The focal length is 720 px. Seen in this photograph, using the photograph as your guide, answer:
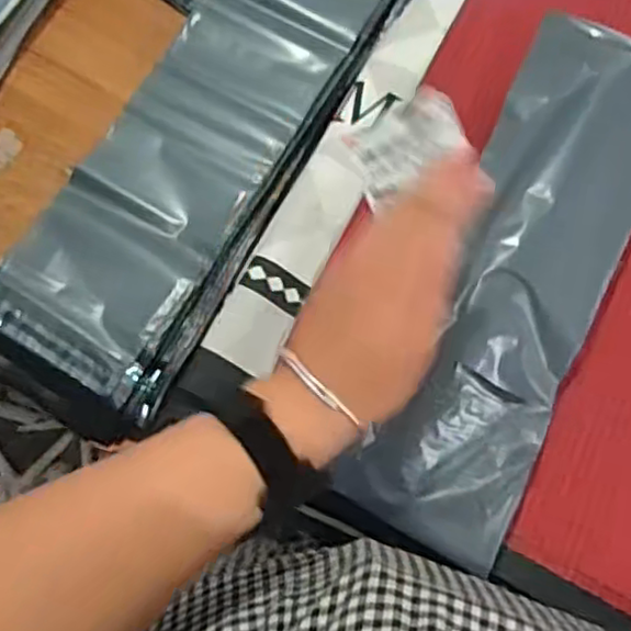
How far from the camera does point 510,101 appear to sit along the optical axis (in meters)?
0.623

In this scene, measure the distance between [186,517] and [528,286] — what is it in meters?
0.324

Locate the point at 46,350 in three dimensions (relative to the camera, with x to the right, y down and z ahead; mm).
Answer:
(-242, 29, 651)

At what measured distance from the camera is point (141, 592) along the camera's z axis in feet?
1.257

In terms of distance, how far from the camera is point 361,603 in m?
0.422

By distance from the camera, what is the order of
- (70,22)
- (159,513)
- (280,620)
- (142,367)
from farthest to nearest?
(70,22)
(142,367)
(280,620)
(159,513)

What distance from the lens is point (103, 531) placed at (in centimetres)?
37.8

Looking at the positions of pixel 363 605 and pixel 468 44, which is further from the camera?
pixel 468 44

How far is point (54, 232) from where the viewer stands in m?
0.668

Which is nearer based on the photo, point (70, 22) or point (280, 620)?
point (280, 620)

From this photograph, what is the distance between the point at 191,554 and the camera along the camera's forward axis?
1.289ft

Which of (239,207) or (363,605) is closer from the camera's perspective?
(363,605)

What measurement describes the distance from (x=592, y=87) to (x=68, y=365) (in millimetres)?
514

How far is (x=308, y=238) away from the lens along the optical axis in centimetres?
62.3

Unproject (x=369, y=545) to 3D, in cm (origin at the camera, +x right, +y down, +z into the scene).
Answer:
(3.4, 14.5, 49.1)

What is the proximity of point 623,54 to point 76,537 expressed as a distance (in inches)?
22.16

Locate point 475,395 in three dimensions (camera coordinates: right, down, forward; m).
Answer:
(0.121, 0.058, 0.563)

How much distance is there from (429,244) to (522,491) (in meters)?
0.244

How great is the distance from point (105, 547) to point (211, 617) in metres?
0.108

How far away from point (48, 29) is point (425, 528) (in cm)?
63.1

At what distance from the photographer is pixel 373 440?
21.95 inches

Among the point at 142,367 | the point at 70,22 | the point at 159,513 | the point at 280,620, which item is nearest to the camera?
the point at 159,513

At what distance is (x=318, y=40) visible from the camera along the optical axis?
0.708 metres
